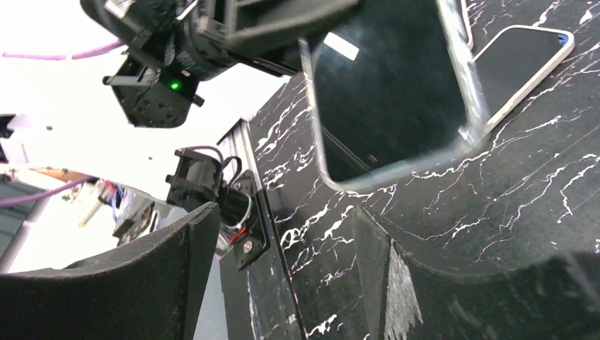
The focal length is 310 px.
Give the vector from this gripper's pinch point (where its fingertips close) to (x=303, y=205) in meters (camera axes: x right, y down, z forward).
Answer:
(0.013, 0.029, 0.295)

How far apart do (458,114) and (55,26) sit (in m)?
0.700

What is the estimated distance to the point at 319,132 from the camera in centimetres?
15.2

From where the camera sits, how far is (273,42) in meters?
0.177

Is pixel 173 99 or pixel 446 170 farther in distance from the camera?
pixel 446 170

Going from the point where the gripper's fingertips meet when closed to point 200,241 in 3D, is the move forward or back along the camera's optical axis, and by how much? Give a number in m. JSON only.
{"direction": "back", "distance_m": 0.030}

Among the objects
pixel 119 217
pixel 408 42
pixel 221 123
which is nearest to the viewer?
pixel 408 42

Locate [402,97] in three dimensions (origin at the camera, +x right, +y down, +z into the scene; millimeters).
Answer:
(40, -30, 121)

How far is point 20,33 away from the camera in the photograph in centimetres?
53.2

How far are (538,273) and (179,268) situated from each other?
9.3 cm

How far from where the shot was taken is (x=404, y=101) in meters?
0.120

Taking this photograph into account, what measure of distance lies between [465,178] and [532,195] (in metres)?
0.058

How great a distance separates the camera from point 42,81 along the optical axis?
29.9cm

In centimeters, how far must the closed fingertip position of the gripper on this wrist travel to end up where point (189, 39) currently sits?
18.5

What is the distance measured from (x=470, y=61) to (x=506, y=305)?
0.288 feet

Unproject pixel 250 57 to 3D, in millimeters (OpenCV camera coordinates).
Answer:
(-33, -76, 200)

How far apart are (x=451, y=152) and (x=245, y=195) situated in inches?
17.52

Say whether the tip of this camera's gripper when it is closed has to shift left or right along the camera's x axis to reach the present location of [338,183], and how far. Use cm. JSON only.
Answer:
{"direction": "right", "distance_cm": 2.5}

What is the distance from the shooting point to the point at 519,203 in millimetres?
256

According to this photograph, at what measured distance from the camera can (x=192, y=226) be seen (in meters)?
0.110

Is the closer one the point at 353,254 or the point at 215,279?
the point at 353,254

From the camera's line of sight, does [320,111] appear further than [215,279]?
No

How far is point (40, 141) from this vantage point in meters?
0.367

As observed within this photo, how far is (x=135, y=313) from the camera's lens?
7.2cm

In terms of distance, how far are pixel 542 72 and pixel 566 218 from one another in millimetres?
142

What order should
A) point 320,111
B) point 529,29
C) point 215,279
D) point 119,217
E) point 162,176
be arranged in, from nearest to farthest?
1. point 320,111
2. point 529,29
3. point 162,176
4. point 215,279
5. point 119,217

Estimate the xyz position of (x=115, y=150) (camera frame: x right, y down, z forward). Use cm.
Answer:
(-24.6, -3.0, 40.6)
